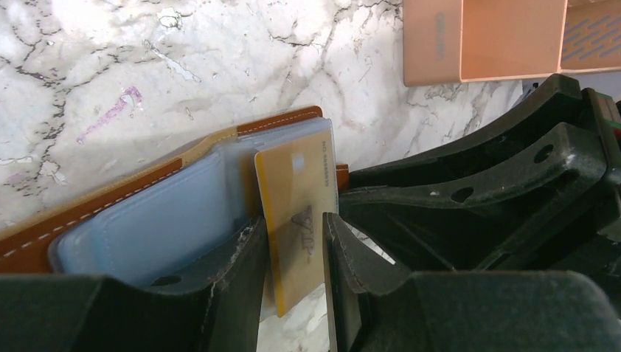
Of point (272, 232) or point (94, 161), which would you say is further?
point (272, 232)

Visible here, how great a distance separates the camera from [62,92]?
100mm

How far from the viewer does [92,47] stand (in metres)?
0.104

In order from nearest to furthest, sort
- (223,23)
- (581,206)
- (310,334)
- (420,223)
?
1. (581,206)
2. (223,23)
3. (420,223)
4. (310,334)

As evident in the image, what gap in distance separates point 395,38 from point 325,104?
0.090m

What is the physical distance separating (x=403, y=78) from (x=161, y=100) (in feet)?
0.605

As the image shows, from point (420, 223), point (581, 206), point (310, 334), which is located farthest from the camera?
point (310, 334)

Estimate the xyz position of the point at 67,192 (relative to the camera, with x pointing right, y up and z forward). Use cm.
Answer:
(-8.0, -0.5, 10.4)

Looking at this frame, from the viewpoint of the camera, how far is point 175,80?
0.124m

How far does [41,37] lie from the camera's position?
9.5 cm

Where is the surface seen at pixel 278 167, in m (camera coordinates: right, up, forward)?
(-0.014, 0.004, 0.141)

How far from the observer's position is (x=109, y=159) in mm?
112

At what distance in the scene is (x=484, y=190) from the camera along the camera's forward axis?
4.82 inches

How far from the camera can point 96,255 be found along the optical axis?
0.090m

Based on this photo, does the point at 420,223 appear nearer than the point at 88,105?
No

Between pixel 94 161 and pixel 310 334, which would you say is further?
pixel 310 334

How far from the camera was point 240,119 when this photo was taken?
147 mm

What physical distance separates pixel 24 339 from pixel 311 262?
147 millimetres

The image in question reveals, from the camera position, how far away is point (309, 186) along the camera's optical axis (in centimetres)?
16.0

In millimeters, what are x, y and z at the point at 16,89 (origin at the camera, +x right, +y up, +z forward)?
(-85, 25, 93)

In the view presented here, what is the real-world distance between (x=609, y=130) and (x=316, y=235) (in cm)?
12.7

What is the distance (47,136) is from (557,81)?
18.8 centimetres

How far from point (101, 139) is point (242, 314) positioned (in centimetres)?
7.7
